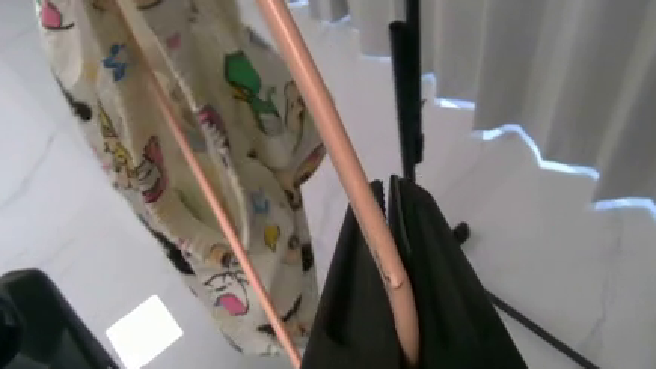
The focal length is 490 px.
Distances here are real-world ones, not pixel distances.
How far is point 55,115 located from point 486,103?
155.4 cm

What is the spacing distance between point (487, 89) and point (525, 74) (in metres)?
0.12

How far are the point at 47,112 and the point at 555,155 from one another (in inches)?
70.88

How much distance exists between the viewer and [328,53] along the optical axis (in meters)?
1.86

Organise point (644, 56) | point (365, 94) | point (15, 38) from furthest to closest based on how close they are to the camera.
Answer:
point (15, 38)
point (365, 94)
point (644, 56)

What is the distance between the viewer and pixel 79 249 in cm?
147.9

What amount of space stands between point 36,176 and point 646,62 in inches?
72.37

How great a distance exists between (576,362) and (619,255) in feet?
1.01

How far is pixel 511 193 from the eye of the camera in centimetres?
135.5

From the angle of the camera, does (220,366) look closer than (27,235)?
Yes

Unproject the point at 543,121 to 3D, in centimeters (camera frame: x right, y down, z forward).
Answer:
(63.5, -18.6, 142.7)

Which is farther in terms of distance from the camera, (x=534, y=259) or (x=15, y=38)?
(x=15, y=38)

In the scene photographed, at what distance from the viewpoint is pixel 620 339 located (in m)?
1.06

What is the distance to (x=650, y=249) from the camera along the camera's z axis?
117.4cm

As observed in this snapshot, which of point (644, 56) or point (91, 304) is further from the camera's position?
point (91, 304)

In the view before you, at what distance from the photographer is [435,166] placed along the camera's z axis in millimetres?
1460

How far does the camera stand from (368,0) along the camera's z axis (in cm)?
167.1

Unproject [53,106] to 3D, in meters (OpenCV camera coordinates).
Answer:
(-1.047, -0.298, 1.917)

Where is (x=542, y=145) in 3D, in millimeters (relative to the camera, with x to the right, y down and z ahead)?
(629, -115, 1422)

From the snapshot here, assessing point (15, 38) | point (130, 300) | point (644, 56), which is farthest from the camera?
point (15, 38)

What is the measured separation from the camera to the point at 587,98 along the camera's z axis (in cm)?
125.5

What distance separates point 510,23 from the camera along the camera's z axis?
1.29m

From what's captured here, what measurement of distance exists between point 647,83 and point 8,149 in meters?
2.03
